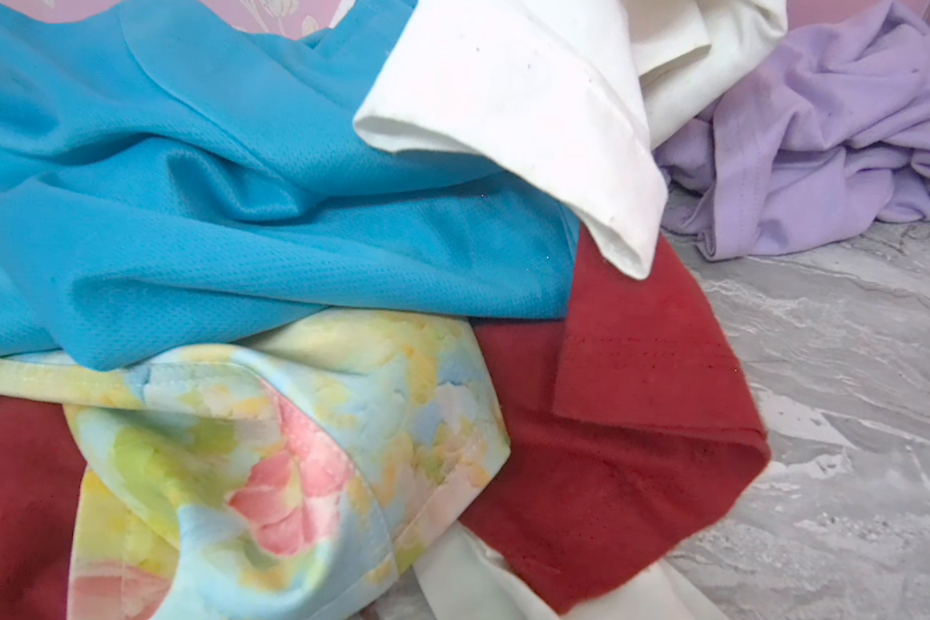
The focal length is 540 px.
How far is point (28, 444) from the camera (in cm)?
15.4
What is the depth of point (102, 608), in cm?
13.5
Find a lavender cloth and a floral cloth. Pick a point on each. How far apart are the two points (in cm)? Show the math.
Lavender cloth: at (867, 128), depth ≈ 27.8 cm
Floral cloth: at (264, 473), depth ≈ 14.6 cm
Offset in the image plane ≈ 29.4 cm
Depth offset = 27.8 - 14.6 = 13.2 cm
Total distance = sqrt(offset in the image plane^2 + depth offset^2) = sqrt(29.4^2 + 13.2^2) = 32.2 cm
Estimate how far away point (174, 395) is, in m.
0.147
